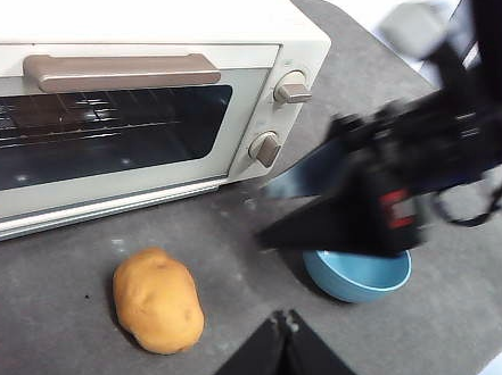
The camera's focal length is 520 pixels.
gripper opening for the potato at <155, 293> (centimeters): 6.3
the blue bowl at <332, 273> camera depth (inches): 19.6
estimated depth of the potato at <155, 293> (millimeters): 405
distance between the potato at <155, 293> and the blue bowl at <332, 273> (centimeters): 17.4
